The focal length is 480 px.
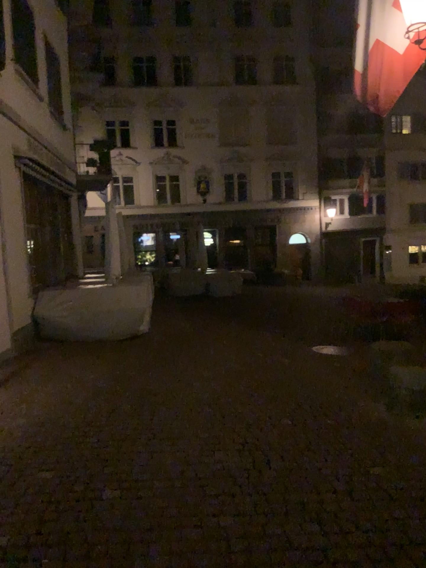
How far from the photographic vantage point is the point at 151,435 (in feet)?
12.6

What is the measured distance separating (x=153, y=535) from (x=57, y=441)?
153 centimetres

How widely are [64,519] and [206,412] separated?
1.88 m

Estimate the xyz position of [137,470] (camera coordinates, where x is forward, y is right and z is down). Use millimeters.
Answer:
(3227, -506, 1308)

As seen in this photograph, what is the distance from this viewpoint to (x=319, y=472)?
3189 millimetres

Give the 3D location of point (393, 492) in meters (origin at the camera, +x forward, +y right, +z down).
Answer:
(2.89, 1.10, 1.31)

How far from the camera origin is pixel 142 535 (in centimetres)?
250

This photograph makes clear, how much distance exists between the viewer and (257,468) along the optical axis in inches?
128

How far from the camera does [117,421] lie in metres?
4.14

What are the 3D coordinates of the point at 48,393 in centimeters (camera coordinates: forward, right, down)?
(497, -171, 120)

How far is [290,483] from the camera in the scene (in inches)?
120

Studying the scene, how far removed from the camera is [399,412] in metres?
4.24

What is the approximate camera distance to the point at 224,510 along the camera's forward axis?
107 inches

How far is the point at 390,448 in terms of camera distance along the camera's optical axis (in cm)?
356
